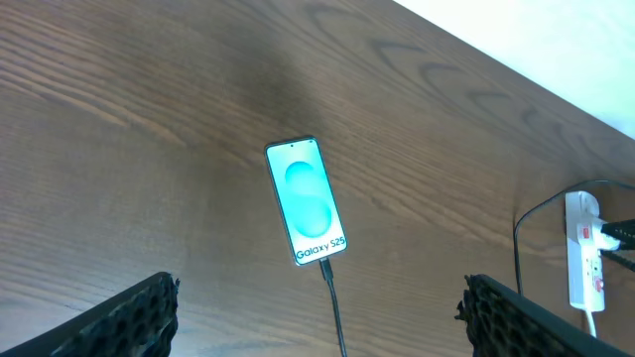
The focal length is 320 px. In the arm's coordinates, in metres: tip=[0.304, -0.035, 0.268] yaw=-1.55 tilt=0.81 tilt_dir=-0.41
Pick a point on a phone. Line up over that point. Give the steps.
Phone: at (308, 204)
Going straight down, the gripper lands at: (213, 271)
Error right in the image: about 0.102 m
Error up in the image: about 0.077 m
Image right, in the arm's axes = (cos(yaw), sin(yaw)) = (cos(-1.55), sin(-1.55)) = (0.021, -1.000)
Image up, in the arm's axes = (-sin(yaw), cos(yaw)) = (1.000, 0.021)
Move = error right * image right + error up * image up = 0.102 * (0.021, -1.000) + 0.077 * (1.000, 0.021) = (0.079, -0.100) m
New position = tip + move = (0.304, -0.035) + (0.079, -0.100) = (0.383, -0.135) m
Distance to move = sqrt(0.079^2 + (-0.100)^2) = 0.127 m
Lined up already (within 0.02 m)? 0.127 >= 0.02, so no
